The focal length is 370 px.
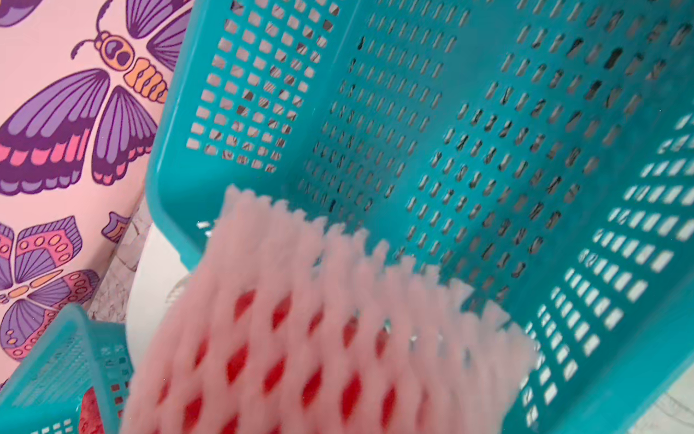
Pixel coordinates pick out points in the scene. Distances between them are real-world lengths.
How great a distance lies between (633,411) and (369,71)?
9.04 inches

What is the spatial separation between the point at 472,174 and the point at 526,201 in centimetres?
3.3

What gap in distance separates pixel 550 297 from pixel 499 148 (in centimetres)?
8.2

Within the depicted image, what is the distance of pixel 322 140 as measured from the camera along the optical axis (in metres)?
0.29

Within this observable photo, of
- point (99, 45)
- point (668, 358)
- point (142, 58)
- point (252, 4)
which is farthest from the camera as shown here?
point (142, 58)

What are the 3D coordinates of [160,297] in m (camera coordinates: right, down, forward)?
(-0.181, 0.073, 0.331)

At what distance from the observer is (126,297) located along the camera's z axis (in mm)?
437

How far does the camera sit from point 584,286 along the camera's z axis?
0.17m

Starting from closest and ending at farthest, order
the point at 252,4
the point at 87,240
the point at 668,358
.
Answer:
1. the point at 668,358
2. the point at 252,4
3. the point at 87,240

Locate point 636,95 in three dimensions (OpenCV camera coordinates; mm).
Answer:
(138, -53, 206)

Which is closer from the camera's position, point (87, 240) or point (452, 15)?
point (452, 15)

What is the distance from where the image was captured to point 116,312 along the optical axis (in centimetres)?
44.8

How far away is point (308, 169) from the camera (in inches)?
11.79

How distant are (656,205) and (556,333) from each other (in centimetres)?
5.6

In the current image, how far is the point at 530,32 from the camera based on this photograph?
23.0 centimetres

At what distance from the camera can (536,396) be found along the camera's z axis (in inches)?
5.68

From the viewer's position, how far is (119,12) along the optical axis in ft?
1.03

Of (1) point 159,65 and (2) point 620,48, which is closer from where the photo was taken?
(2) point 620,48

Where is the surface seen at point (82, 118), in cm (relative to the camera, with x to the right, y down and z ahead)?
(-27.0, -9.4, 34.8)

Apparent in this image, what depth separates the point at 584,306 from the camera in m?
0.16

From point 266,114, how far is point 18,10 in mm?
215

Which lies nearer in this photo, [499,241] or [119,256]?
[499,241]

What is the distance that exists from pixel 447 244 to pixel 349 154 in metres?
0.09
